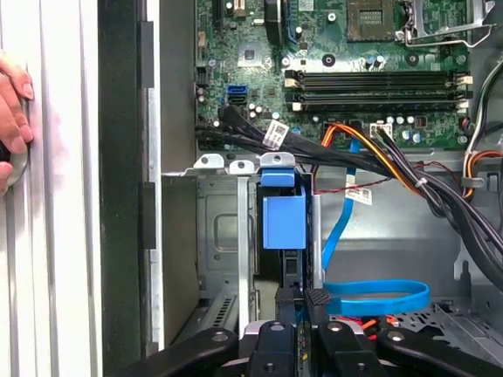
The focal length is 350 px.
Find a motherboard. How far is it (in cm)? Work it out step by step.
Position in the image: (306, 45)
Opposite edges: (197, 53), (468, 53)
Apparent size = 468 - 197 = 271 px
Real size ~ 24.4 cm
Distance from the camera = focal length * real size / apparent size = 350 * 24.4 / 271 = 31.5 cm
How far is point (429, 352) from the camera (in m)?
0.100
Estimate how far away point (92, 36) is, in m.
0.340
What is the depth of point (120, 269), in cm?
15.8
